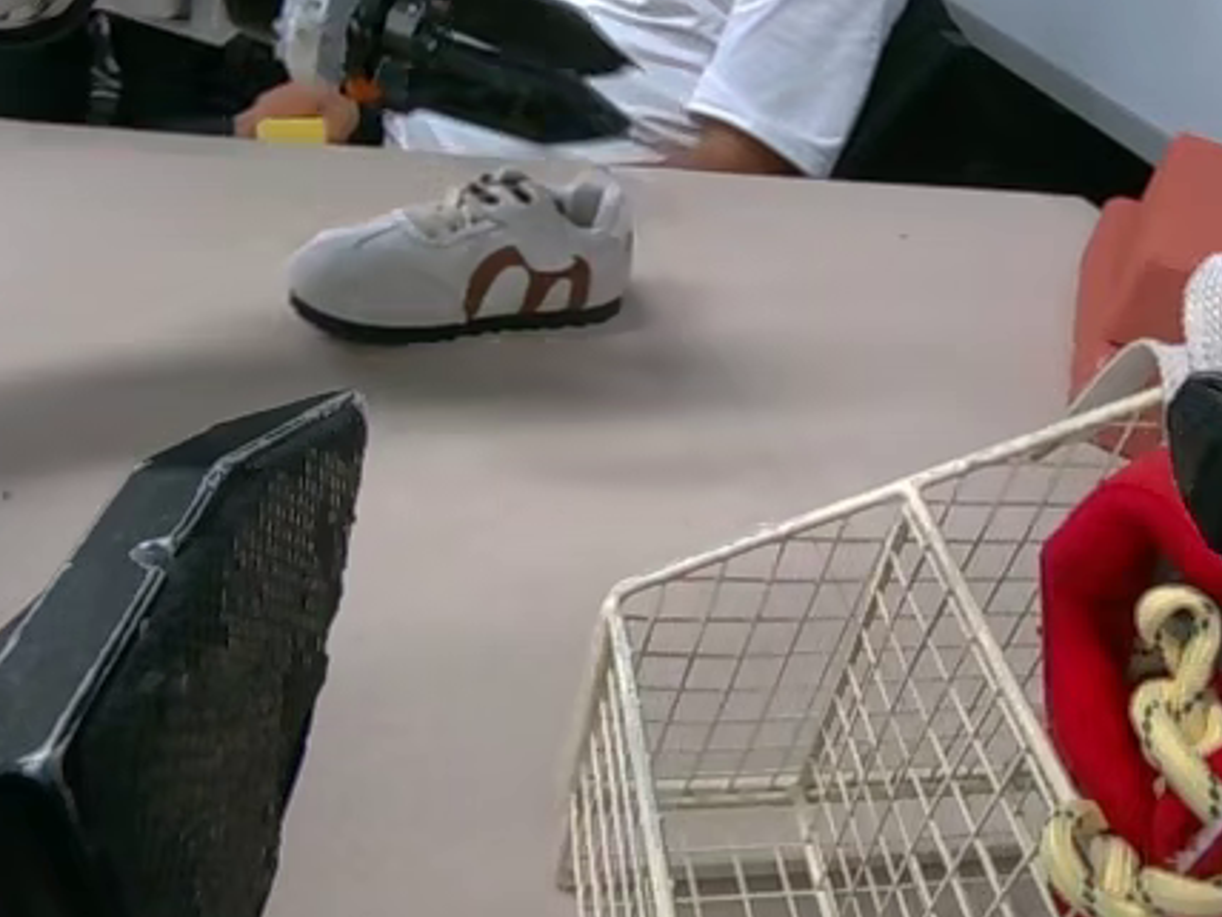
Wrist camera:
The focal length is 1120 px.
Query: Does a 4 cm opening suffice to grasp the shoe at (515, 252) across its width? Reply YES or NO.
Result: NO
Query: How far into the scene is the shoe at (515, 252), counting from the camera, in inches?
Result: 19.8 in
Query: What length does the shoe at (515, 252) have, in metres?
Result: 0.153 m
